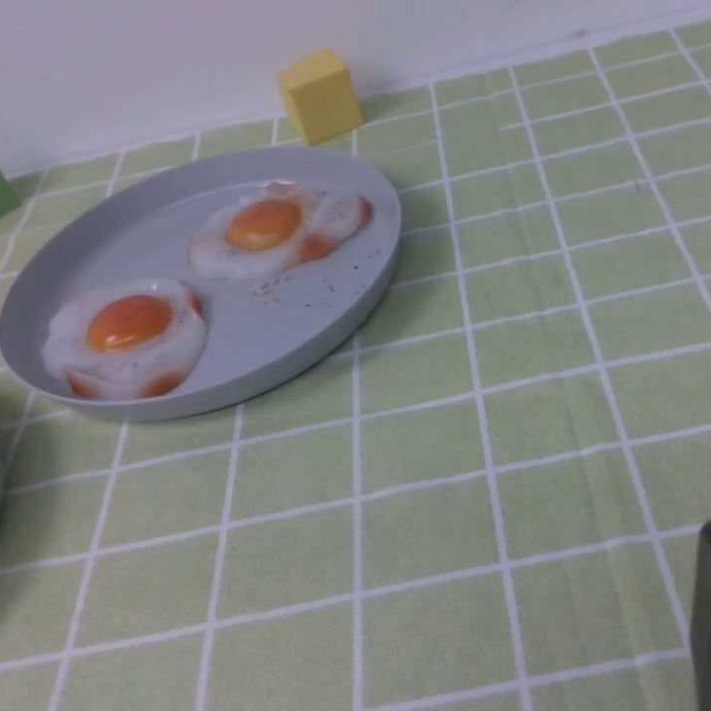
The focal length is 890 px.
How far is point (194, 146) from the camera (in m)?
0.54
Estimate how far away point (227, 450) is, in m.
0.34
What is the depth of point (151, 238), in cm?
45.9
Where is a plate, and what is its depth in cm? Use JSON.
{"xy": [276, 329], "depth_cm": 38.8}
